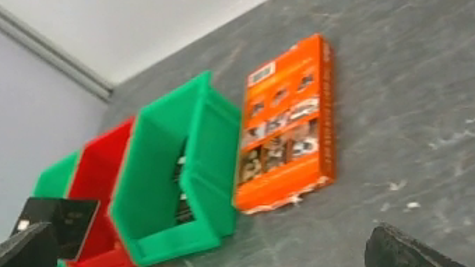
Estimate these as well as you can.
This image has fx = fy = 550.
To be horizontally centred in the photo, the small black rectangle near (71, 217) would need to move right.
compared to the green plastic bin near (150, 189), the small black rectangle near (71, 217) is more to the left in this shot.
